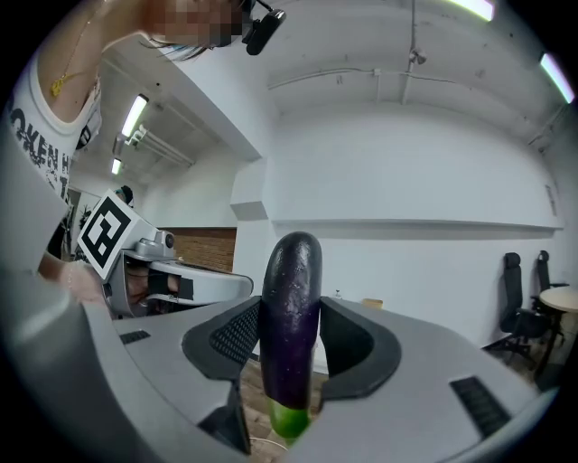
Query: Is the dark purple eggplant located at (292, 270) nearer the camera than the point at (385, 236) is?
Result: Yes
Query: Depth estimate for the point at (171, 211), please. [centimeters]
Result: 236.9 centimeters.
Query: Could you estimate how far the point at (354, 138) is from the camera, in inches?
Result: About 48.7 inches from the camera.
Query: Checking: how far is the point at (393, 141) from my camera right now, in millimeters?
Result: About 1081 millimeters from the camera.
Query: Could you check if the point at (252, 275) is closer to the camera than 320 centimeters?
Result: Yes
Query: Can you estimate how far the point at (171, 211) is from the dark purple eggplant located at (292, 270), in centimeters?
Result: Approximately 353.0 centimeters.
